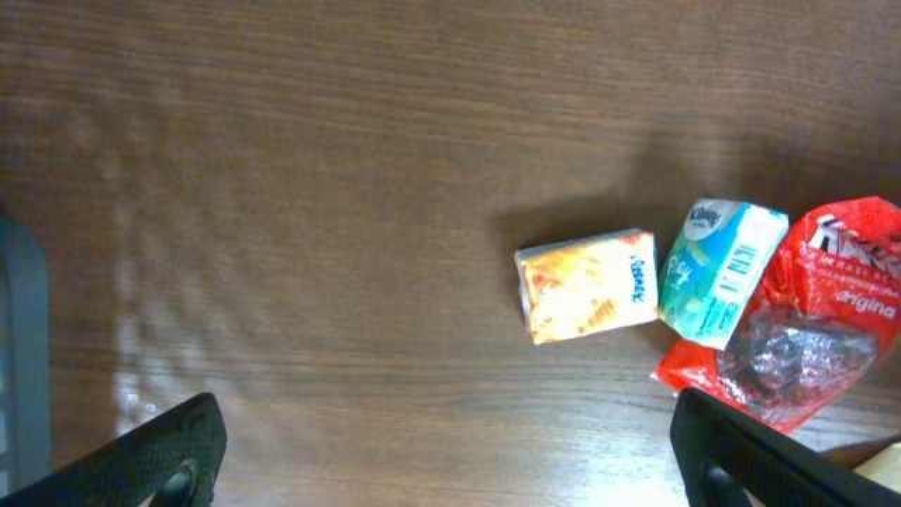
What is the depth gap between the gripper fingertips and the red snack bag located at [818, 330], along the approach direction only?
1: 137 mm 2: 49 mm 3: 230 mm 4: 82 mm
Answer: 1
To grab the red snack bag located at [818, 330], do I steer left or right?
1: left 2: right
Answer: 2
